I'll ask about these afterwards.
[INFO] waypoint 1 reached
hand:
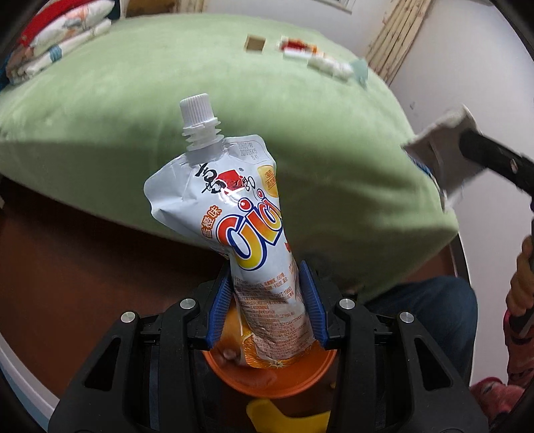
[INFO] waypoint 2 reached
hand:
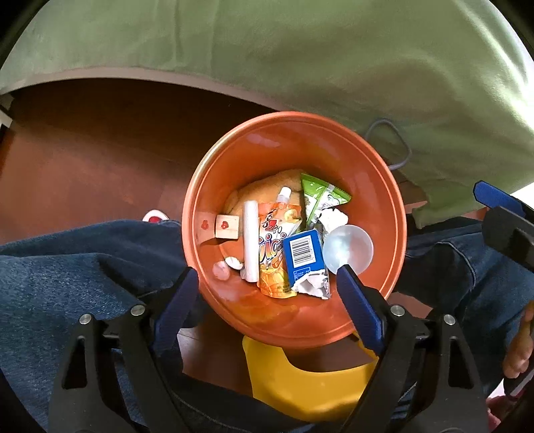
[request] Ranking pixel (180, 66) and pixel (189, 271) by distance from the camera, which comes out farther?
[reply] That would be pixel (180, 66).
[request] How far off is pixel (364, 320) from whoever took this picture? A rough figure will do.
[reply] The camera is 7 cm from pixel (364, 320).
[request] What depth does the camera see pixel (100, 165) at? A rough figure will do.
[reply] Somewhere near 41 cm.
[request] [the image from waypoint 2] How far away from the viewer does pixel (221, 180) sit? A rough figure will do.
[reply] That's 25 cm.
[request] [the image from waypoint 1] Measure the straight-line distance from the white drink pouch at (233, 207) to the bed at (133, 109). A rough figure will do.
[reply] They're about 20 cm apart.
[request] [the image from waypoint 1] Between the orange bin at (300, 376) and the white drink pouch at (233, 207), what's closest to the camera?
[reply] The white drink pouch, I think.
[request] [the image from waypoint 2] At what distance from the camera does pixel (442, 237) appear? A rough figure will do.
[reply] Estimated at 23 cm.
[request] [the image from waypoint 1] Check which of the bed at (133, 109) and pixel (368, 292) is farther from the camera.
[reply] Pixel (368, 292) is the more distant one.
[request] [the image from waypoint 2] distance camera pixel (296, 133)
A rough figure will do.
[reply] The depth is 22 cm.
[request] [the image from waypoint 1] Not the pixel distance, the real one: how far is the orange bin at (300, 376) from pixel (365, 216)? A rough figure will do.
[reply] About 31 cm.
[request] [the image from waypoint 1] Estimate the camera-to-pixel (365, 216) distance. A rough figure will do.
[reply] That's 25 cm.
